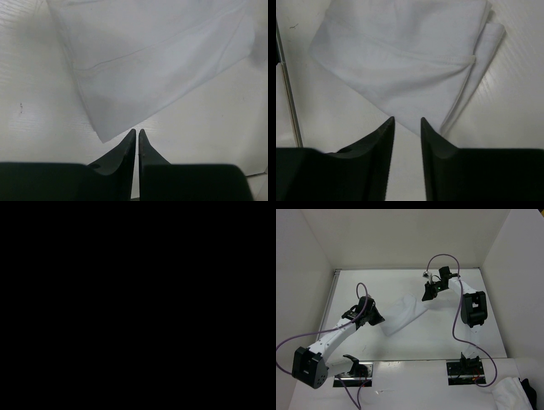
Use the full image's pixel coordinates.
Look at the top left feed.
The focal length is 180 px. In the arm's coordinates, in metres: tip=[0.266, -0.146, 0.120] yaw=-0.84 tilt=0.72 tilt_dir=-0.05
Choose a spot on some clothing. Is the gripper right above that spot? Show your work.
Clothing: at (153, 59)
Spot straight below the gripper: (95, 96)
Error right in the image ≈ 0.087 m
Error up in the image ≈ 0.042 m
Image right, in the arm's axes = (cos(yaw), sin(yaw)) = (cos(-0.84), sin(-0.84)) = (0.667, -0.745)
Image up, in the arm's axes = (-sin(yaw), cos(yaw)) = (0.745, 0.667)
Move = error right * image right + error up * image up = 0.087 * (0.667, -0.745) + 0.042 * (0.745, 0.667) = (0.089, -0.037) m
New position = tip + move = (0.266, -0.146) + (0.089, -0.037) = (0.355, -0.183) m
Length of the move = sqrt(0.089^2 + (-0.037)^2) = 0.096 m
Lined up (within 0.02 m)? 0.096 >= 0.02, so no
